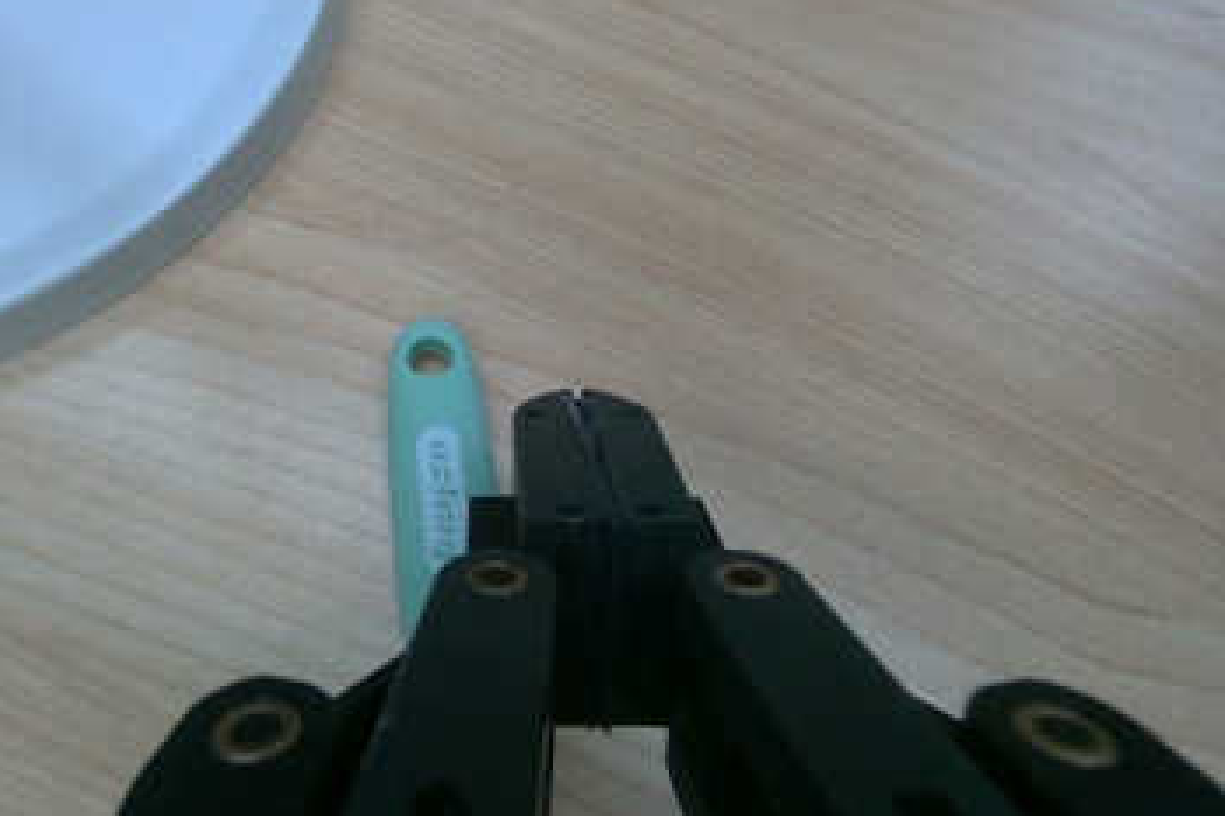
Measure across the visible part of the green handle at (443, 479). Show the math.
Actual size ≈ 1.7 cm
Edge pixels: (390, 479), (495, 479)
Apparent size = 495 - 390 = 105 px
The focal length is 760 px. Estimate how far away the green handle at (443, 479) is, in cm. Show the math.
Distance = focal length · actual size / apparent size = 760 · 1.7 / 105 = 12.3 cm
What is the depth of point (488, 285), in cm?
14.6
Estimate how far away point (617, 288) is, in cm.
14.7
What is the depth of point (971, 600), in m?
0.126
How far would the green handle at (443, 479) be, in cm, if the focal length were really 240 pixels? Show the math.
Distance = focal length · actual size / apparent size = 240 · 1.7 / 105 = 3.9 cm
